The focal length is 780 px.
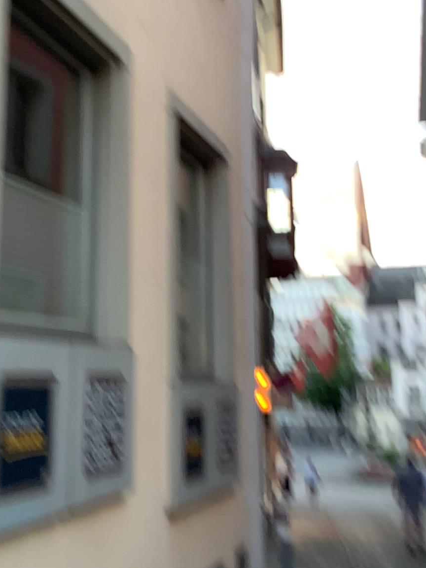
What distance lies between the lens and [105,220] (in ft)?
13.5

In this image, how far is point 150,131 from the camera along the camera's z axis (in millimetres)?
4617

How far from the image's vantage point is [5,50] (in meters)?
3.63

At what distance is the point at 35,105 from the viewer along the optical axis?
12.6ft

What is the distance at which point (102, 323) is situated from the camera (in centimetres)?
406

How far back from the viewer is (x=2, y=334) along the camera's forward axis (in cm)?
303

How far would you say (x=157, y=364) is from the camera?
182 inches

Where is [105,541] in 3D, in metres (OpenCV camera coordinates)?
(-0.52, 1.24, 3.91)

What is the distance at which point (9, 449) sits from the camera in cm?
302

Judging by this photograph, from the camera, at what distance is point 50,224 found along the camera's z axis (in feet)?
12.8
